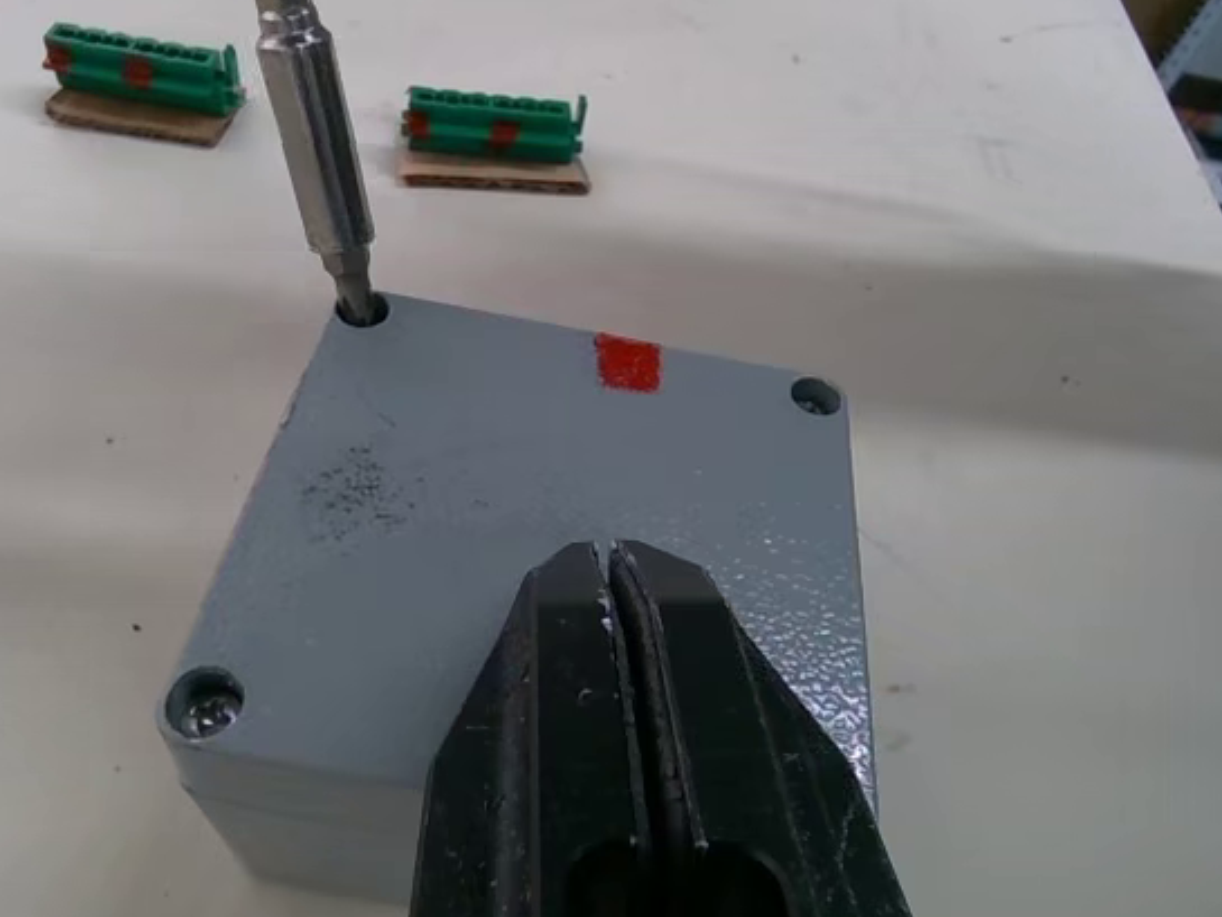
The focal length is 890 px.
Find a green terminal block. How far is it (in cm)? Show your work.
Pixel: (108, 63)
Edges: (47, 56), (238, 83)
Span in pixels = √((238 − 47)² + (83 − 56)²) = 193 px
True span ≈ 4.6 cm
Depth = focal length × true span / span in pixels = 890 × 4.6 / 193 = 21.2 cm
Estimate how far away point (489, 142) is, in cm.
22.9
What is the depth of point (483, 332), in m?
0.12
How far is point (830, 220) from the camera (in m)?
0.25
